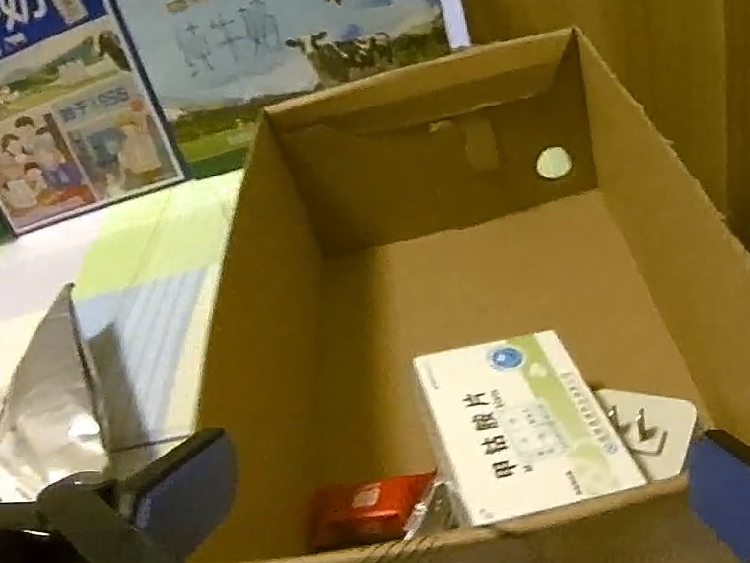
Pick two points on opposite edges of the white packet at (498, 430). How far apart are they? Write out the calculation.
Real size ≈ 7.5 cm
Endpoints: (436, 447), (600, 403)
Size in pixels = √((600 − 436)² + (447 − 403)²) = 170 px
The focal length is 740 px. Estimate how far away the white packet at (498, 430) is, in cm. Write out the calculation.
Distance = focal length × real size ÷ size in pixels = 740 × 7.5 ÷ 170 = 32.6 cm
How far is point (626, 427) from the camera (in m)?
0.322
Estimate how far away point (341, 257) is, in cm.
53.6
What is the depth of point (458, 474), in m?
0.295
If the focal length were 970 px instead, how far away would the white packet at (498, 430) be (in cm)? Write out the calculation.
Distance = focal length × real size ÷ size in pixels = 970 × 7.5 ÷ 170 = 42.8 cm
